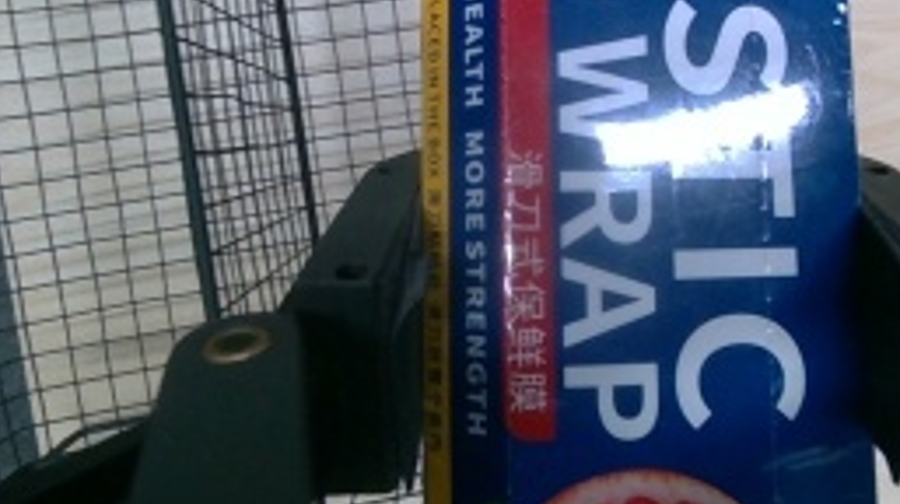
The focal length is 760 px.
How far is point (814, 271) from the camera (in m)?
0.082
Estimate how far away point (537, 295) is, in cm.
7.6
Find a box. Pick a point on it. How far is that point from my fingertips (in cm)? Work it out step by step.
Where the fingertips would meet: at (615, 208), depth ≈ 11.4 cm
Box: at (649, 446), depth ≈ 7.6 cm
Forward = object depth − fingertip depth = 7.6 − 11.4 = -3.8 cm
Right of the fingertips ≈ 0.0 cm
Down from the fingertips ≈ 2.1 cm
Total distance = √(forward² + right² + down²) = √((-3.8)² + 0.0² + 2.1²) = 4.3 cm
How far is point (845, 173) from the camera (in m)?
0.084
